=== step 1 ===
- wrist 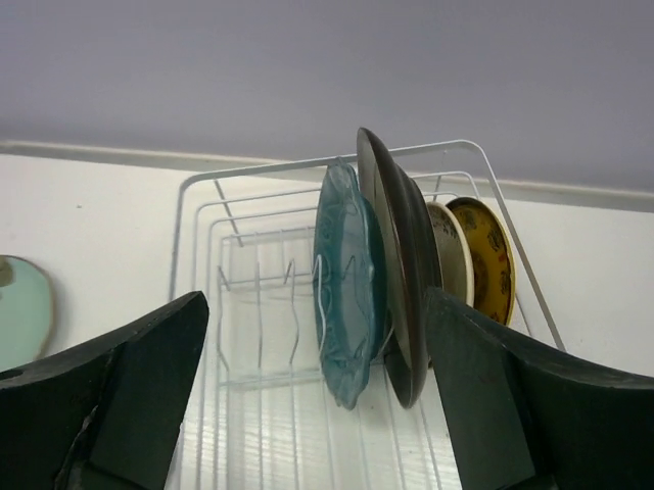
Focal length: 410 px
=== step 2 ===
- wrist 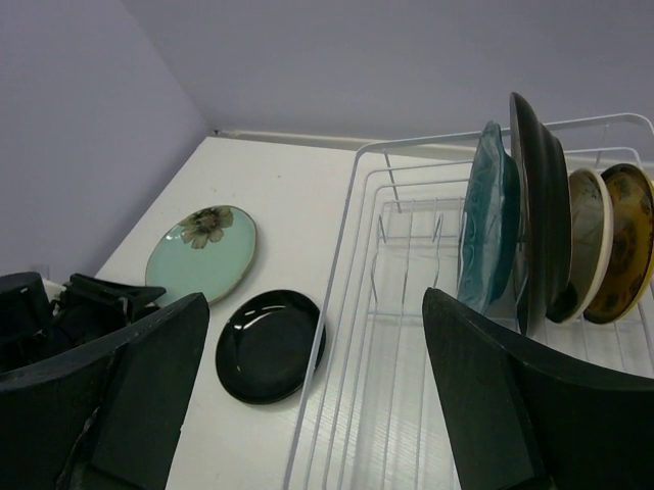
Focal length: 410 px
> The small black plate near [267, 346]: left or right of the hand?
left
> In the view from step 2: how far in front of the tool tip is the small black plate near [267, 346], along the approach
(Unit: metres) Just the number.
0.151
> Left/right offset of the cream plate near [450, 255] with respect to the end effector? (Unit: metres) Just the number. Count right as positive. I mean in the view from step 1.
0.103
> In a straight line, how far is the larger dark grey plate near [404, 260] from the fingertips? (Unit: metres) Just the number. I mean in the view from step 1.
0.093
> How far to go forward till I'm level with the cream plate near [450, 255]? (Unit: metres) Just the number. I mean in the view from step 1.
0.119
